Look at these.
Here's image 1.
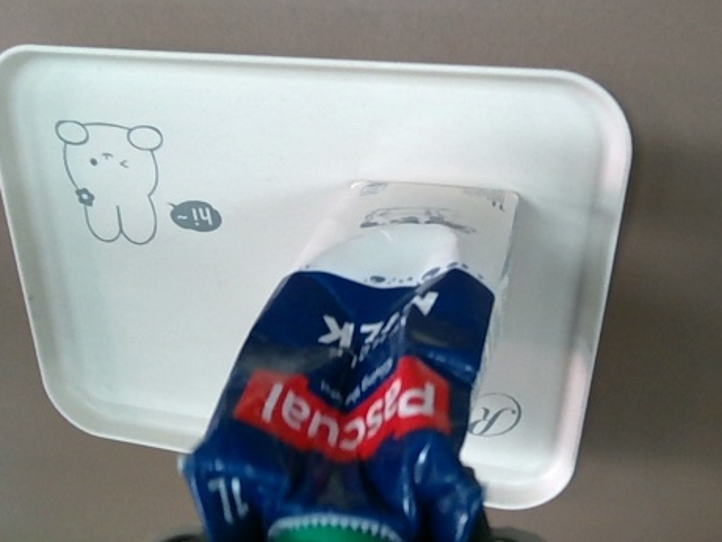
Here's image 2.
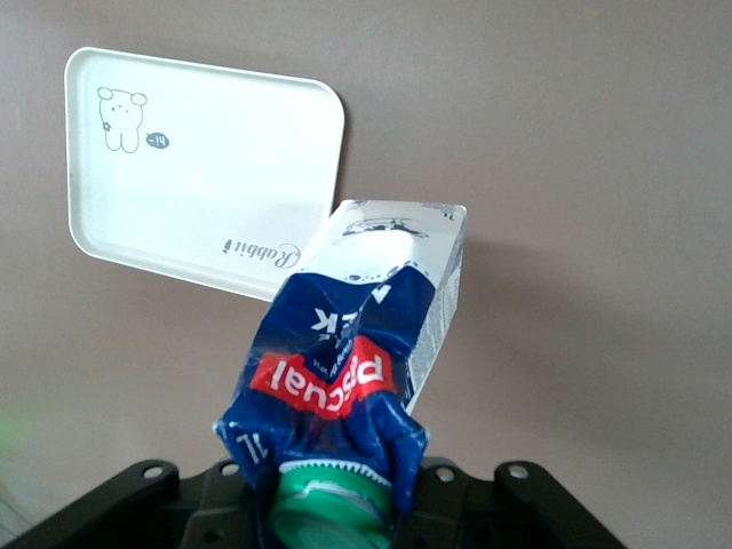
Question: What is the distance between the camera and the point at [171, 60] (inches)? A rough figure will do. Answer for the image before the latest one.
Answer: 11

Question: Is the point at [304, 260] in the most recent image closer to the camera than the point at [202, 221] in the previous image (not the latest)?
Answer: yes

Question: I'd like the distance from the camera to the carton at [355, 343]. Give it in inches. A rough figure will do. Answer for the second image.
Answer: 5

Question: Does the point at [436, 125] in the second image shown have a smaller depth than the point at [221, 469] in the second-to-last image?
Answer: no

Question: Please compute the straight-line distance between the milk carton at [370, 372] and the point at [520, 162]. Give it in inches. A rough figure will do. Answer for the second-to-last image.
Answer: 7

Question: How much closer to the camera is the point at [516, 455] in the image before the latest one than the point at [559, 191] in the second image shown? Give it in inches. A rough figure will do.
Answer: 3

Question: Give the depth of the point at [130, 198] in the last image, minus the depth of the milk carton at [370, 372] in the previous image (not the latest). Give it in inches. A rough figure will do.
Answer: 14

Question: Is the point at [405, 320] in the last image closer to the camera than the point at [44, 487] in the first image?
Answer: yes

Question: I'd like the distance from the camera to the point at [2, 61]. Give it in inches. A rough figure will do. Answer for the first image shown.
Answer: 12

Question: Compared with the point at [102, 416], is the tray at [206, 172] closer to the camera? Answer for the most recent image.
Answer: yes

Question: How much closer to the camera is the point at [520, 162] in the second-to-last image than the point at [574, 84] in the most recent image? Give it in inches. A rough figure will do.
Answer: 4

